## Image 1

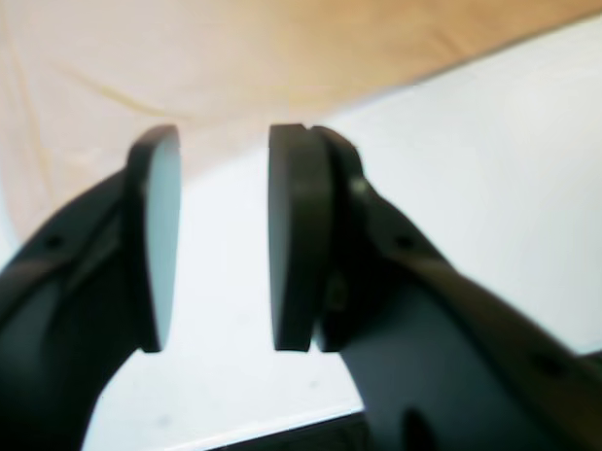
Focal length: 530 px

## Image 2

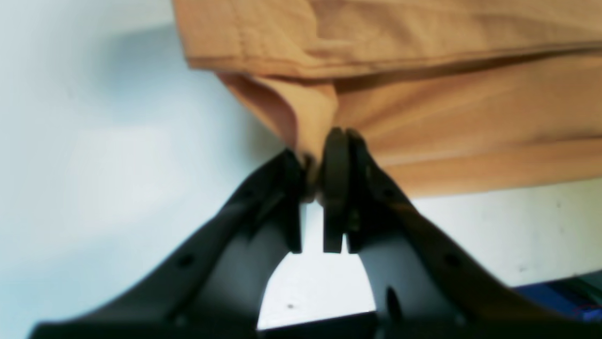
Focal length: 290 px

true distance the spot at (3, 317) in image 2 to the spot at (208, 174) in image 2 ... 106 mm.
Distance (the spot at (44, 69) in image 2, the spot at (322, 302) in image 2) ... 140 mm.
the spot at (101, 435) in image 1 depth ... 206 mm.
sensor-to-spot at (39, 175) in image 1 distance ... 226 mm.
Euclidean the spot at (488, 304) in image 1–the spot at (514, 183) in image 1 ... 147 mm.
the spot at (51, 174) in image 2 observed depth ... 116 mm.
